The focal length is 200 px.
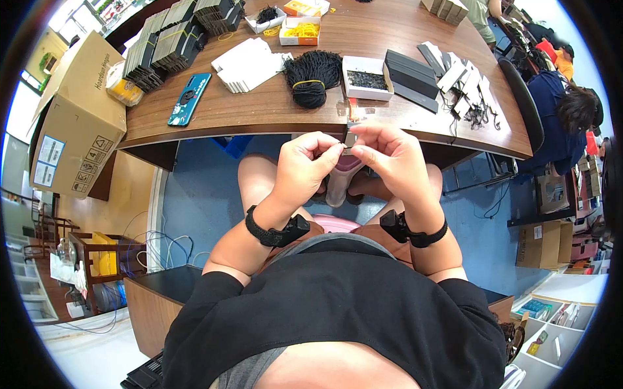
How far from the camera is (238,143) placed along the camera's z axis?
106.2 cm

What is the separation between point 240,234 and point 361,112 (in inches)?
12.53

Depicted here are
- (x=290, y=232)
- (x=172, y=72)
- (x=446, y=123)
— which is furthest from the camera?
(x=172, y=72)

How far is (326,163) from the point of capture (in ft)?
0.786

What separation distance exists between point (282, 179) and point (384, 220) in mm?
188

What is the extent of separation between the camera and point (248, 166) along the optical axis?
1.766 ft

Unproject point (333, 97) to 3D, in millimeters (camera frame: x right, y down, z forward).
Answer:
(45, -199, 382)

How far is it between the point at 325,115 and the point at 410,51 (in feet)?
1.138

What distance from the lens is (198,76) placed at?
40.3cm

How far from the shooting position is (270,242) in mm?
301

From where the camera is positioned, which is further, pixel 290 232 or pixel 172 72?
pixel 172 72

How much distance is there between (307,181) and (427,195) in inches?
5.96

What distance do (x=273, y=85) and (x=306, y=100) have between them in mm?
103

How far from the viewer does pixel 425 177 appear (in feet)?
0.716

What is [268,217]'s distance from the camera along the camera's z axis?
0.902 ft

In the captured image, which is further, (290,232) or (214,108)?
(214,108)

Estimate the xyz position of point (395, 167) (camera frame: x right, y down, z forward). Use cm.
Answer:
(9.8, -3.1, 22.2)

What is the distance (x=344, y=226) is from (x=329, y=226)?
4.7 cm

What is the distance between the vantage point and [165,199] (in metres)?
1.150

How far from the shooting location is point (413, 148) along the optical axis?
8.41 inches

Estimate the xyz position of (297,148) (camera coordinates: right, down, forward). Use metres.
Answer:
(-0.017, -0.056, 0.241)

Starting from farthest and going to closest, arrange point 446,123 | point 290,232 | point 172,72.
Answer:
point 172,72, point 446,123, point 290,232
